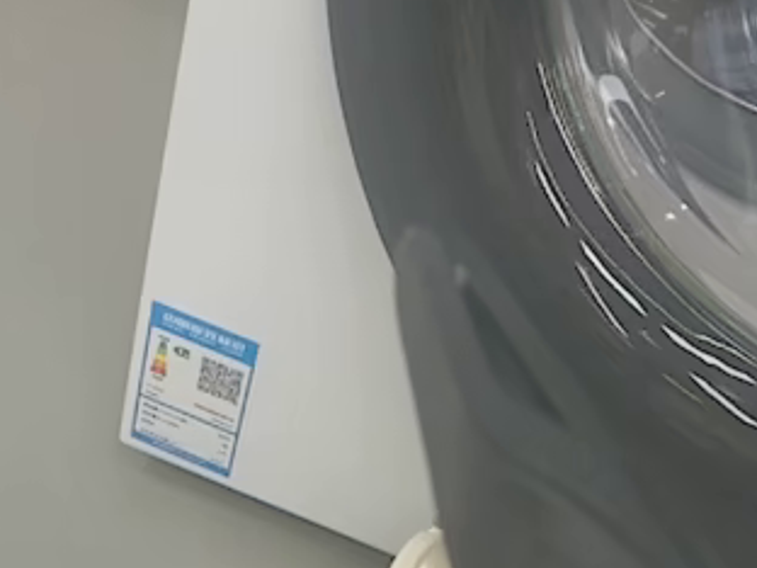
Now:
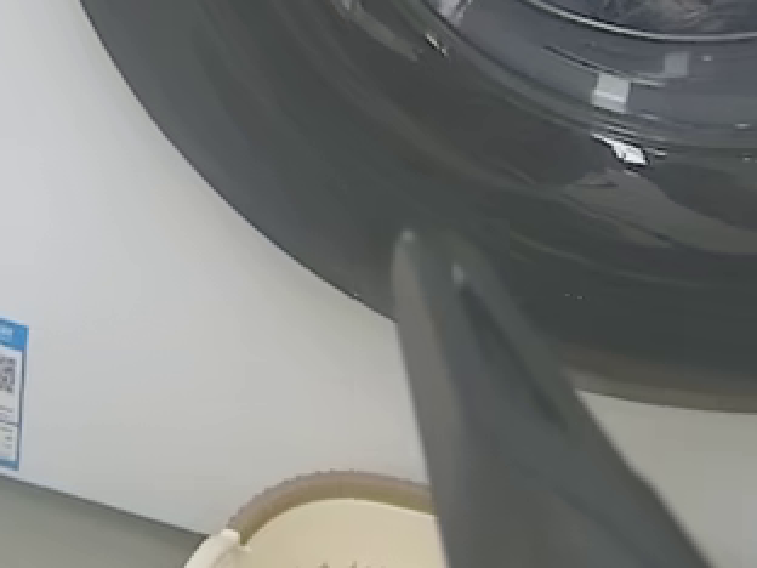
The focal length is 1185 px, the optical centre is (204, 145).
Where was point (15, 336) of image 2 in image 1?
[246, 352]
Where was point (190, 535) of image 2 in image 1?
[385, 551]
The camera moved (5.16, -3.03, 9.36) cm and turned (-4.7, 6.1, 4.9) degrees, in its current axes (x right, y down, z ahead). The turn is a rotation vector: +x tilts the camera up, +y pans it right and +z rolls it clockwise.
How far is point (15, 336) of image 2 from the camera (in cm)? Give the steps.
Same point in image 1: (246, 352)
Lens distortion: small
With the camera's turn undone = (246, 352) rotated by (4.7, -6.1, -4.9) degrees = (133, 254)
Disparity in x = 133 - 15 = 118 px
Pixels from centre = 133 - 204 = -71 px
Depth = (focal length * move right - pixels from centre * move ahead) / disparity = (1185 * 5.16 - (-71) * 9.36) / 118 = (6114.6 - (-664.56)) / 118 = 6779.16 / 118 = 57.5 cm
